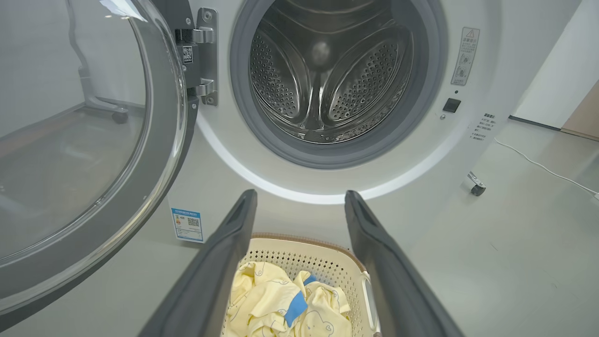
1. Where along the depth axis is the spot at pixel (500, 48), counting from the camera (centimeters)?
31.4 centimeters.
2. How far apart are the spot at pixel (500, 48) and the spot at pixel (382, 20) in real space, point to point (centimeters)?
About 32.5 centimeters, straight-line.
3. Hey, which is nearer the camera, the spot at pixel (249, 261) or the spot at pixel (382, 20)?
The closer one is the spot at pixel (249, 261).
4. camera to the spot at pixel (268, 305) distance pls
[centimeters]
41.3 centimeters or so.
